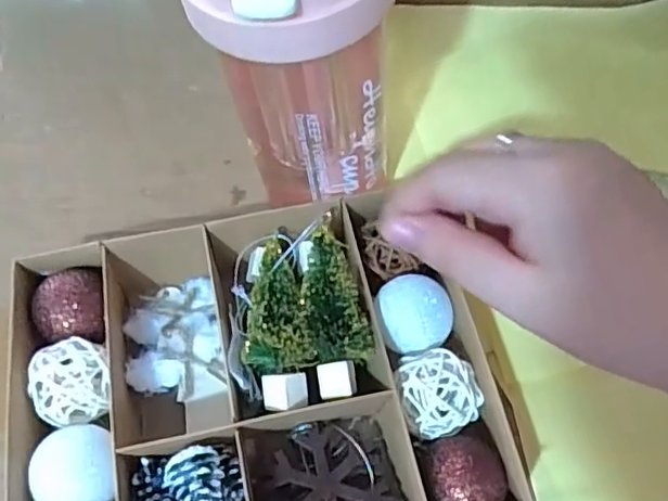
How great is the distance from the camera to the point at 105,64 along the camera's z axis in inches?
16.64

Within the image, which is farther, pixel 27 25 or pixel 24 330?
pixel 27 25

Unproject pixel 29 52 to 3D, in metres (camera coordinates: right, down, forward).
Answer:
(-0.204, -0.132, 0.431)

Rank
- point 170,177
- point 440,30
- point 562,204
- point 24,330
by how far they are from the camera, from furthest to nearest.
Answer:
1. point 440,30
2. point 170,177
3. point 24,330
4. point 562,204

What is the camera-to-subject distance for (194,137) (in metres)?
0.40

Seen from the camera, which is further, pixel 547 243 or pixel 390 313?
pixel 390 313

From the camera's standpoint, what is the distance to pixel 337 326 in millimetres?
282

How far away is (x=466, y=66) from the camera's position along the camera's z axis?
16.40 inches

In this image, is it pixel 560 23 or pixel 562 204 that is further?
pixel 560 23

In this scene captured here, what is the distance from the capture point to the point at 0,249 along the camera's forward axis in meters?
0.36

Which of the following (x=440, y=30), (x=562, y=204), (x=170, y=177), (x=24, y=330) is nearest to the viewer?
(x=562, y=204)

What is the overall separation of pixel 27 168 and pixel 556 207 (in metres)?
0.31

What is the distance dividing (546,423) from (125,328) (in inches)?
8.40

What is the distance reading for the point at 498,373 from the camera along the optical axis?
0.33 m

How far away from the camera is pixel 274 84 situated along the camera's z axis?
0.916 ft

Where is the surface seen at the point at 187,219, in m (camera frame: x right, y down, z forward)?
(-0.084, -0.018, 0.369)

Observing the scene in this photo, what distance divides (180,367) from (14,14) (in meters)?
0.29

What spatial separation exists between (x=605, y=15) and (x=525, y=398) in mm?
278

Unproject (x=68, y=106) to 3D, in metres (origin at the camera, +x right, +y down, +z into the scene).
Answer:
(-0.169, -0.092, 0.412)

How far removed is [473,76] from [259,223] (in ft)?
0.59

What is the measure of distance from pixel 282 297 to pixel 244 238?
50mm

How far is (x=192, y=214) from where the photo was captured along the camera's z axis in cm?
37.1

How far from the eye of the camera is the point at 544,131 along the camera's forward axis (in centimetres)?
39.1
